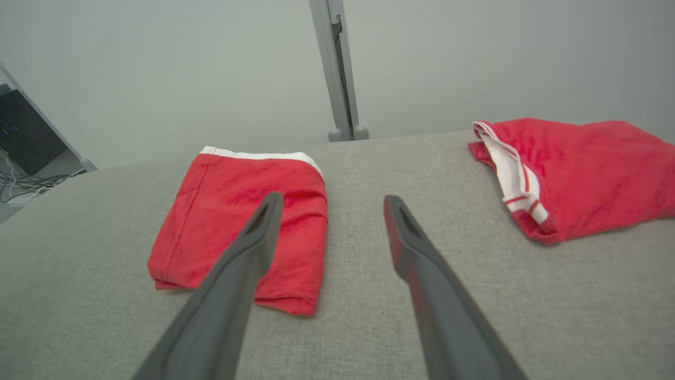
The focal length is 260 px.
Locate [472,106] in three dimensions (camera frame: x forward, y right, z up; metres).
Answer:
(0.614, 0.326, 0.192)

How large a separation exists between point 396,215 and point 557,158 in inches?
10.34

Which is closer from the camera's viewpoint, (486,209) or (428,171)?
(486,209)

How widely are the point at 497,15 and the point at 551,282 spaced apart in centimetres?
53.4

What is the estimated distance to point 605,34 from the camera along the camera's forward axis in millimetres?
477

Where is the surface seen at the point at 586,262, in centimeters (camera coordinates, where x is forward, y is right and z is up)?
(19.3, 19.5, -5.9)

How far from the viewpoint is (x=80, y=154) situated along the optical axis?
3.034 feet

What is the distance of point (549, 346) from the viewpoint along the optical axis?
6.24 inches

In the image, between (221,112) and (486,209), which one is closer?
(486,209)

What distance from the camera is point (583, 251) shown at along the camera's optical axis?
200 mm

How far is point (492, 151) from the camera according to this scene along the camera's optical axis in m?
0.285

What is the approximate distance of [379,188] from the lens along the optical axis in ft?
0.983

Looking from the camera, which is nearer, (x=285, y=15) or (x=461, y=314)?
(x=461, y=314)

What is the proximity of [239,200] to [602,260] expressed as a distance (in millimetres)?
319

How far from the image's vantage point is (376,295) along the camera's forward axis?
7.94 inches

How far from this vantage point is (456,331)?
0.192ft

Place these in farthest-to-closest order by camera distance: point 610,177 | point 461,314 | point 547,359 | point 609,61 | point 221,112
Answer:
point 221,112 → point 609,61 → point 610,177 → point 547,359 → point 461,314

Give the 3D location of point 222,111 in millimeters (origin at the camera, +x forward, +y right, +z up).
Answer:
(716, -317, 210)

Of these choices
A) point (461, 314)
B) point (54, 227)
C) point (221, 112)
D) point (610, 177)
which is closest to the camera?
point (461, 314)

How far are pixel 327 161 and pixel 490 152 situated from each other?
8.09 inches

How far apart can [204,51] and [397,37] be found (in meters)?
0.459

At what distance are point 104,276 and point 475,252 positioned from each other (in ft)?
1.229

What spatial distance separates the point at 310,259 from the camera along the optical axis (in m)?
0.210
